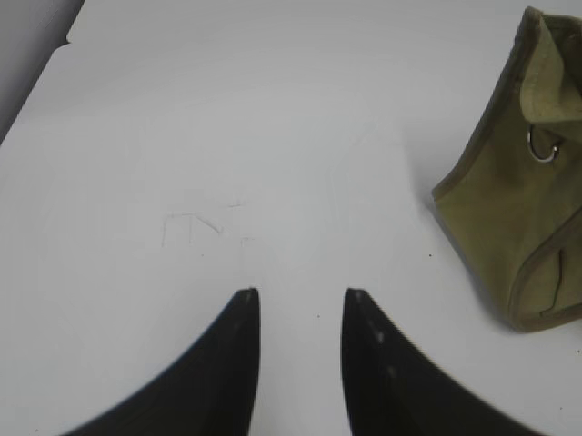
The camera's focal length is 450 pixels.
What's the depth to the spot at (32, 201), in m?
Roughly 0.332 m from the viewpoint.

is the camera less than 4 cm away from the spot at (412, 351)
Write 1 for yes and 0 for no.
0

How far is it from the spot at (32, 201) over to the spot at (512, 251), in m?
Best guess: 0.324 m.

